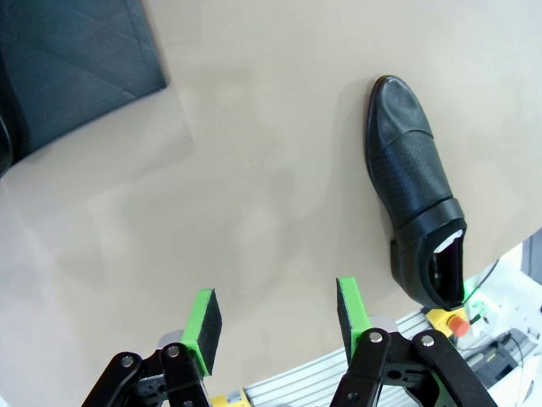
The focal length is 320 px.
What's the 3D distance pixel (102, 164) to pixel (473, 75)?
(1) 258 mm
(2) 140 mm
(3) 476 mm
(3)
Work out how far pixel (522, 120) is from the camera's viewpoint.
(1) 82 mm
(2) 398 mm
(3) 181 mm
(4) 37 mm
(2)
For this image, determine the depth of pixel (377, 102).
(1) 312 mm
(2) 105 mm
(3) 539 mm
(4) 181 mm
(1)
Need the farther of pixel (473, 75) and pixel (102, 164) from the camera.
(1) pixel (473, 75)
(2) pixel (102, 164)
(1)
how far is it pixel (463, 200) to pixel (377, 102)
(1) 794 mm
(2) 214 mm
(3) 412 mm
(2)
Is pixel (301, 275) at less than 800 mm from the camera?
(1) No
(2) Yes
(2)
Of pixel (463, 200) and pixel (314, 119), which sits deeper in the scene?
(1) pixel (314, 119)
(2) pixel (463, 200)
(2)
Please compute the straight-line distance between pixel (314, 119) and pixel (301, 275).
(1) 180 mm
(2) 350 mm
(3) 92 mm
(1)
